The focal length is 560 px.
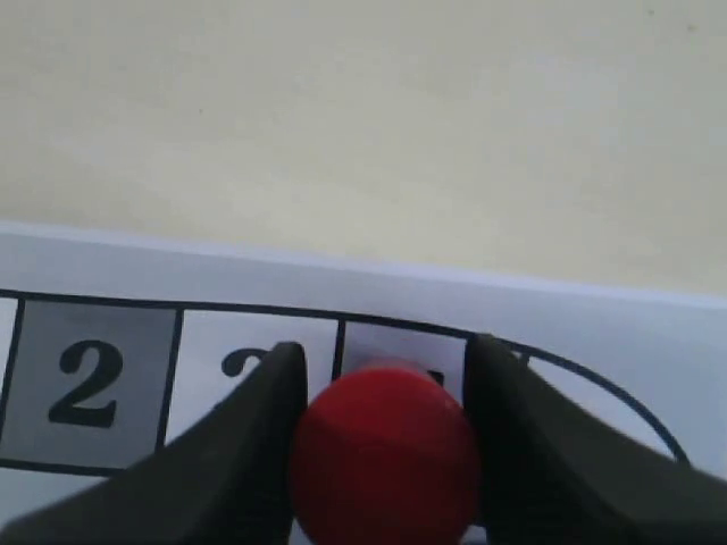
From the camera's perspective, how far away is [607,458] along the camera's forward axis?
6.9 centimetres

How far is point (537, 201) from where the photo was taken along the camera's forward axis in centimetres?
15.8

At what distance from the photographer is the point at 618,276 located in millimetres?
154

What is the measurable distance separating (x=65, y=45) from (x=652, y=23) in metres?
0.175

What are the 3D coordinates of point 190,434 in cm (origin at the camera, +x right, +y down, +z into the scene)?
(-2.5, 2.6, 8.0)

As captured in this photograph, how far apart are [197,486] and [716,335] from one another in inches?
5.61

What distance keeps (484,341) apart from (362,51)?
0.098 m

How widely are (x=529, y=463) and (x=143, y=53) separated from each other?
157 millimetres

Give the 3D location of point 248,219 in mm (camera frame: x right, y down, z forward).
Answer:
(-33, -9, 162)

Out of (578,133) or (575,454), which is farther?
(578,133)

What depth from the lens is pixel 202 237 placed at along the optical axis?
0.162 meters

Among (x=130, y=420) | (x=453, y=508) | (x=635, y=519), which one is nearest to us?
(x=635, y=519)

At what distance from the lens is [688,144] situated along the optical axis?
6.24 inches

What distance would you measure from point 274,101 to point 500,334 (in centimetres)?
9.4

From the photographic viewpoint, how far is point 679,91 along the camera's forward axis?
161 mm

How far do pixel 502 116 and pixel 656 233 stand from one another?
0.175 feet

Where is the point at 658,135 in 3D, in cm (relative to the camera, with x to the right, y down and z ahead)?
(8.3, -3.2, 15.9)

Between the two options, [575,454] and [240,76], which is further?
[240,76]

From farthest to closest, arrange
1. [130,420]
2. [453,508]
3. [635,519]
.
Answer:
[130,420] > [453,508] > [635,519]

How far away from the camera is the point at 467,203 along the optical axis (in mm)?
159

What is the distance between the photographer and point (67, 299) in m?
0.161

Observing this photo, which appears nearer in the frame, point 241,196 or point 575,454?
point 575,454

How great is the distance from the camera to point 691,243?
15.5 cm
